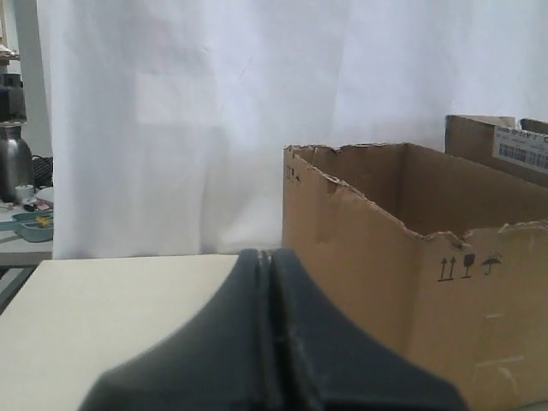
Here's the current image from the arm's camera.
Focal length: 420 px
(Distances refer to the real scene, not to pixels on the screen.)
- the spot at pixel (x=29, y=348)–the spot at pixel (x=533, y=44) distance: 860 mm
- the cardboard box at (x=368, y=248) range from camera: 393 mm
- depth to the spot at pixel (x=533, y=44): 716 mm
